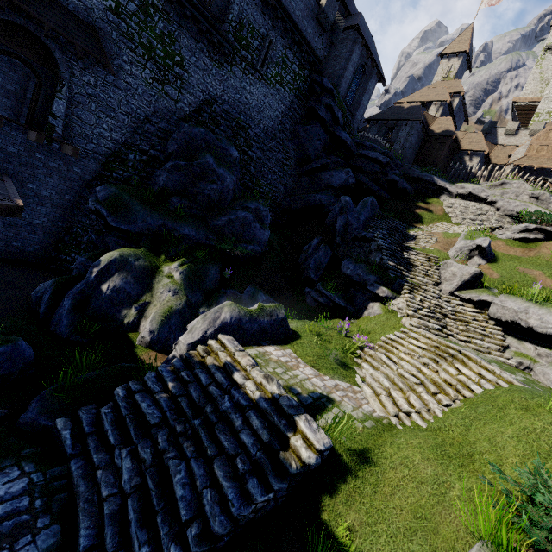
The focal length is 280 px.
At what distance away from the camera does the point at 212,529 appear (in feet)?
13.3

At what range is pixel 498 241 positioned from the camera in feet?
58.4

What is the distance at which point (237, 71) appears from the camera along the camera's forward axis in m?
18.3

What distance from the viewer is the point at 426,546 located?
4.36m

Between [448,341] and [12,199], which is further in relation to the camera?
[448,341]

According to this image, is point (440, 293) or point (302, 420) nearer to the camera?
point (302, 420)

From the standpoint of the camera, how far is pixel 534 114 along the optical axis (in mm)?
45625

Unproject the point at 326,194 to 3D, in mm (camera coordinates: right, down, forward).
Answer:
(4368, -7055, 23891)

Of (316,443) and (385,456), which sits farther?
(385,456)

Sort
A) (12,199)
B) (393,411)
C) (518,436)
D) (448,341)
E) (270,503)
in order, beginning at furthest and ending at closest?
1. (448,341)
2. (12,199)
3. (393,411)
4. (518,436)
5. (270,503)

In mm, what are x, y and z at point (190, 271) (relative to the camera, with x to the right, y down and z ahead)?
(-3870, -214, 12445)

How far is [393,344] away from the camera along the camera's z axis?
392 inches

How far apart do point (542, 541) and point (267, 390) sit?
4.70m

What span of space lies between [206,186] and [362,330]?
1114 cm

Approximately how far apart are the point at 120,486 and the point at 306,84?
26.7 meters

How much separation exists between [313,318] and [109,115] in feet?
50.3

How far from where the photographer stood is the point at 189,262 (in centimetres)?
1276

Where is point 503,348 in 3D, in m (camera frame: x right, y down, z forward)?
(8.92, 2.83, 10.84)

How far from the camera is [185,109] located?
55.8 ft

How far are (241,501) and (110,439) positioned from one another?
9.28 feet

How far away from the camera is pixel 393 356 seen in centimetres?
924

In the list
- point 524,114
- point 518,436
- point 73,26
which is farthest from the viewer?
point 524,114

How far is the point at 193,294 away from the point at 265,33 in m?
18.6
